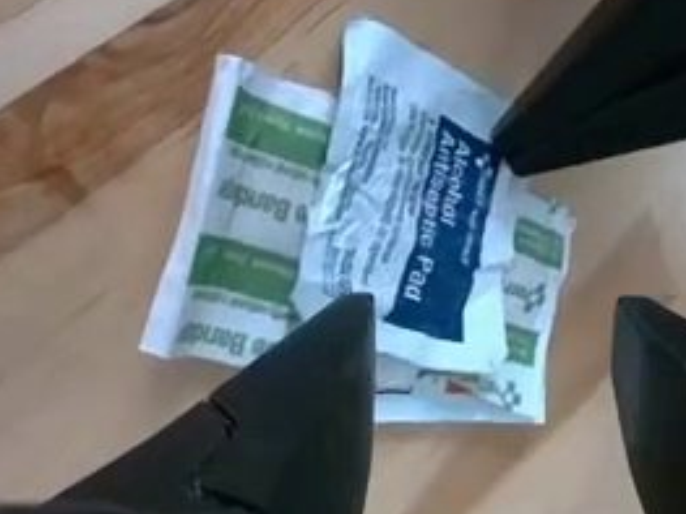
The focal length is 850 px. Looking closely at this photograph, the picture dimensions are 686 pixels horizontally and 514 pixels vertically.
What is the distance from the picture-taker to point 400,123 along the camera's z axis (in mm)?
132

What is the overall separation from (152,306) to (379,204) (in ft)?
0.123

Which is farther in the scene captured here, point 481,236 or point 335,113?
point 481,236

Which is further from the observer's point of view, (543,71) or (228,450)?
(543,71)

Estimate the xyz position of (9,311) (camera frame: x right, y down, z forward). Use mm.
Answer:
(-41, 7, 110)

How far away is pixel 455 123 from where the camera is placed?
14.2 centimetres

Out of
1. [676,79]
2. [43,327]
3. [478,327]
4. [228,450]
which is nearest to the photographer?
[228,450]

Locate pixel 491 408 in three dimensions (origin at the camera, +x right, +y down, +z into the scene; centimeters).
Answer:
(2.9, 2.9, 16.6)

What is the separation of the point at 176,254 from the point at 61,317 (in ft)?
0.055

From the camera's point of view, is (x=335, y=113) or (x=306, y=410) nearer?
(x=306, y=410)

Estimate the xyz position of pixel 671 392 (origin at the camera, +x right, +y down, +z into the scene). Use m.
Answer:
(0.032, 0.013, 0.082)

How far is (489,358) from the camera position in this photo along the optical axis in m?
0.158

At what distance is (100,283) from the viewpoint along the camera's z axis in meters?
0.116

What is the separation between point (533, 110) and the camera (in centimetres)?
14.5

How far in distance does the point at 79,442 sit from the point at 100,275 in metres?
0.023

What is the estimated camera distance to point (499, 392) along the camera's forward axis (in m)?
0.166

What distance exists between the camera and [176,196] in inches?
4.68

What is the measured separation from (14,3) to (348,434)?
63 mm

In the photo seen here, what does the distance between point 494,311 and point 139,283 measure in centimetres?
6.7

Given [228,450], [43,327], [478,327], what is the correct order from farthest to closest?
[478,327] → [43,327] → [228,450]

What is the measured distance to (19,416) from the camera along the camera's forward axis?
0.375ft

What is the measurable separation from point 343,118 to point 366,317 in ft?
0.130

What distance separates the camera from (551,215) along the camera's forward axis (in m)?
0.164
